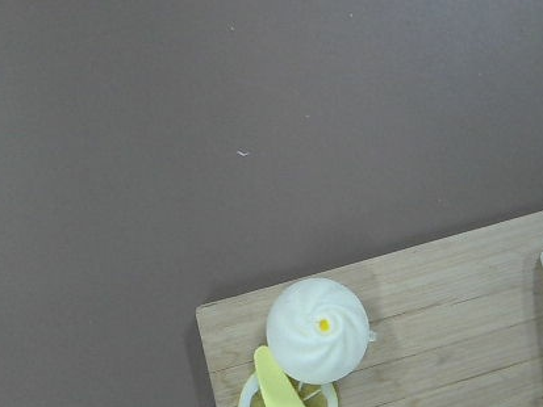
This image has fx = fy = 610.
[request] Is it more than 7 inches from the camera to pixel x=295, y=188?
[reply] Yes
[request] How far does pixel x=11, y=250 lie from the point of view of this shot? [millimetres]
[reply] 396 millimetres
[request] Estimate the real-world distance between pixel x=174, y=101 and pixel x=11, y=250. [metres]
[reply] 0.143 metres
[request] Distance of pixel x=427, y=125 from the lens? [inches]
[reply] 16.6 inches
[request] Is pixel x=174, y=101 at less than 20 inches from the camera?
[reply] Yes
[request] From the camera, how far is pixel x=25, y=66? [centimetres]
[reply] 42.9 centimetres
